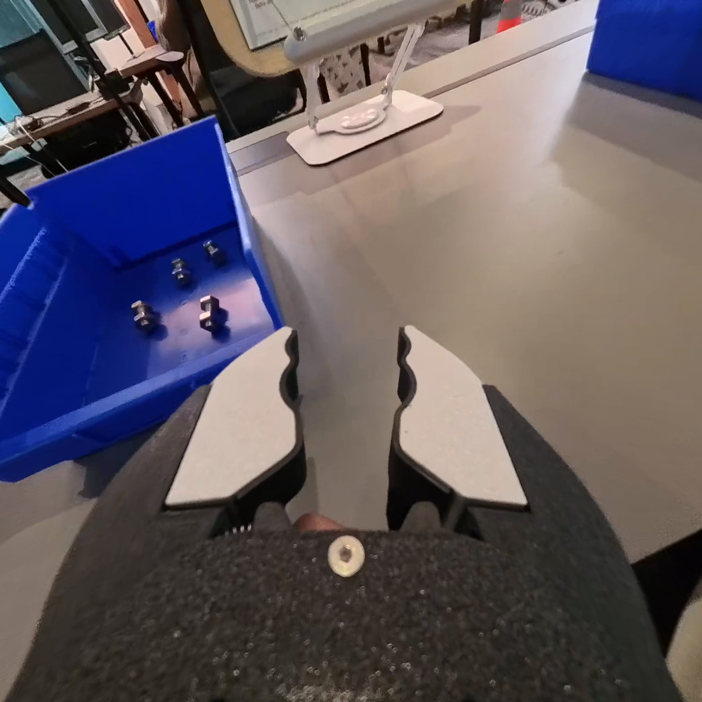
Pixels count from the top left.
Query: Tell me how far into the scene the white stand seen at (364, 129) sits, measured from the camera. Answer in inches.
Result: 17.8 inches
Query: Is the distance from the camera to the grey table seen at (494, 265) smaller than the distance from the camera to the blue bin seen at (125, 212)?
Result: yes
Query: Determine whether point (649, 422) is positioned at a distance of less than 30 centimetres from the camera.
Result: yes
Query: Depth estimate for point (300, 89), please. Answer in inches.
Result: 59.8 inches
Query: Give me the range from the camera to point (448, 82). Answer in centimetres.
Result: 50.7 centimetres
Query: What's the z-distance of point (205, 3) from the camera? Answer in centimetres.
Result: 29.4 centimetres
